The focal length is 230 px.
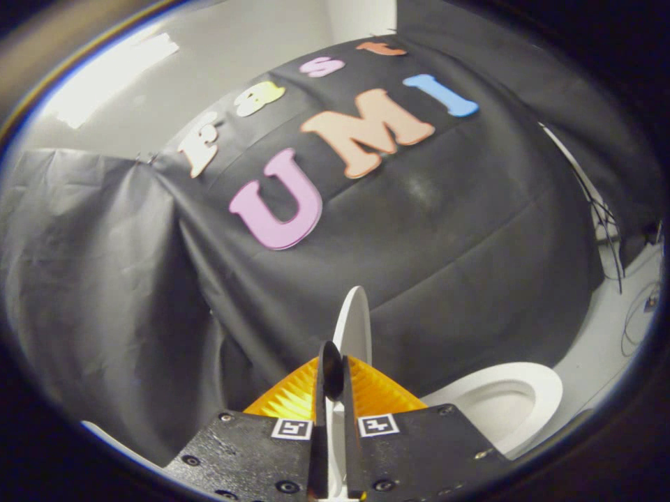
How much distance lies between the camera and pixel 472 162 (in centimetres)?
49.4

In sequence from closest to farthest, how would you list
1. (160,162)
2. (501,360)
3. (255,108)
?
(501,360) < (255,108) < (160,162)

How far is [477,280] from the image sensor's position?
49.9 cm

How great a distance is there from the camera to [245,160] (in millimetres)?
686

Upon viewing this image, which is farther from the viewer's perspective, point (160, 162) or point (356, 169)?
point (160, 162)

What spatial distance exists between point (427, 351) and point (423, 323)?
108 millimetres

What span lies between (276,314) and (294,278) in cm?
14.3

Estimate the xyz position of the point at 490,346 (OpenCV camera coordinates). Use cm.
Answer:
(45.5, 31.7, 48.0)

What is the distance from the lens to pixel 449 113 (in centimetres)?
49.7

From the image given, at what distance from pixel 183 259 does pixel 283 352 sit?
510 mm

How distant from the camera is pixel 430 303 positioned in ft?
1.751

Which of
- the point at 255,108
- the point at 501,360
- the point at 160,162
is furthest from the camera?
the point at 160,162

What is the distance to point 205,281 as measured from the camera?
672 millimetres

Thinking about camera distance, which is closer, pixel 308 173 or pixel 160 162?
pixel 308 173

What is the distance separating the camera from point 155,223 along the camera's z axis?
2.176 ft

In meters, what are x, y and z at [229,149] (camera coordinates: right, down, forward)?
(-0.403, -0.449, 0.710)

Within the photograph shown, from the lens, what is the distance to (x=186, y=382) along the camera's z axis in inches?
14.34

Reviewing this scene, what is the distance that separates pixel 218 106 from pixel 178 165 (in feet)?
1.295

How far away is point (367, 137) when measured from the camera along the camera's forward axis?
22.14 inches

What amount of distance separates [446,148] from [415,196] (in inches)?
8.00

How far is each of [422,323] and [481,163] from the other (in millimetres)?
543

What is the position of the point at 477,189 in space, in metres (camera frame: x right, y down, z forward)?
(0.381, -0.194, 0.496)

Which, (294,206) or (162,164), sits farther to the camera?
(162,164)
